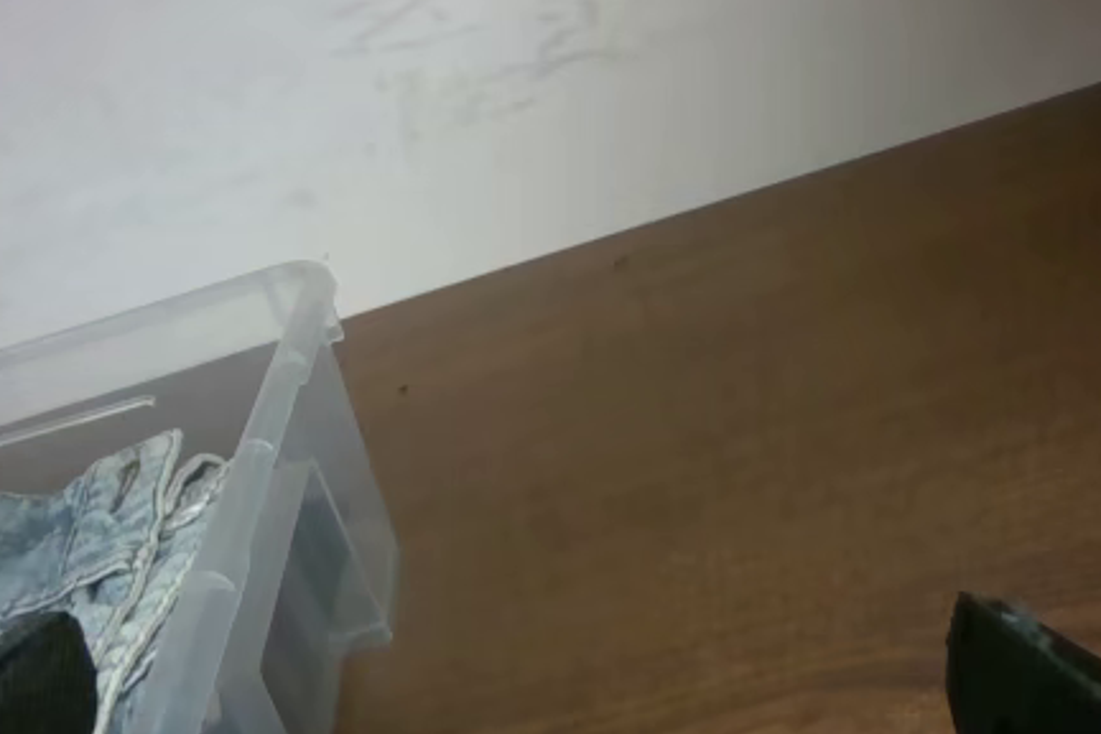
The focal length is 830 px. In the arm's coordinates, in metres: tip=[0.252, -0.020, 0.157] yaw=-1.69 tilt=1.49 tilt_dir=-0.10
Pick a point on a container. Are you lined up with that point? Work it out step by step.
Container: at (212, 365)
Spot straight below the gripper: below the picture
Error right in the picture ~ -0.139 m
Error up in the picture ~ 0.237 m
Picture right, in the arm's axes = (cos(yaw), sin(yaw)) = (cos(-1.69), sin(-1.69)) = (-0.119, -0.993)
Picture up, in the arm's axes = (-sin(yaw), cos(yaw)) = (0.993, -0.119)
Move = error right * picture right + error up * picture up = -0.139 * (-0.119, -0.993) + 0.237 * (0.993, -0.119) = (0.252, 0.110) m
Goal = tip + move = (0.252, -0.020) + (0.252, 0.110) = (0.504, 0.090) m
Length of the move = sqrt(0.252**2 + 0.110**2) = 0.275 m
Lined up (within 0.02 m)? 0.275 >= 0.02, so no
